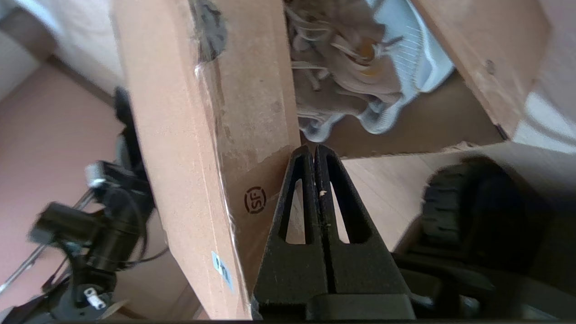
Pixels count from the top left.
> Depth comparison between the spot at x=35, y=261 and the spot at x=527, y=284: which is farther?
the spot at x=35, y=261
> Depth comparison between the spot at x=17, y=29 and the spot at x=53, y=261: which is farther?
the spot at x=53, y=261
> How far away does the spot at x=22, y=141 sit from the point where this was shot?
1.165 metres
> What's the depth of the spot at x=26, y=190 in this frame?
1.146 metres
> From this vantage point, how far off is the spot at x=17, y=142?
1.159 metres
